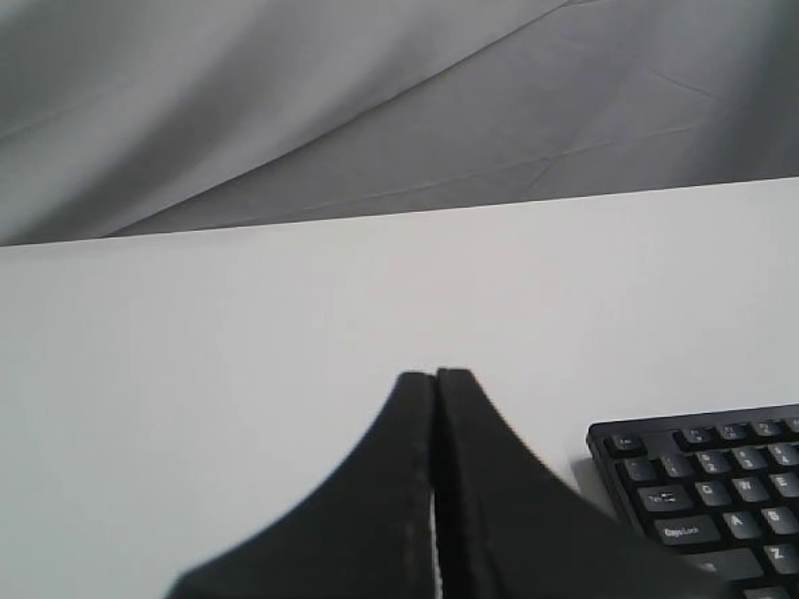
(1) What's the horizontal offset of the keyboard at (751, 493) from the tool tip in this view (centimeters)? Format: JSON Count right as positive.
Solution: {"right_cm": 15.0}
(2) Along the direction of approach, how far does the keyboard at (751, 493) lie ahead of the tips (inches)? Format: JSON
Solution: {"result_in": 6.2}
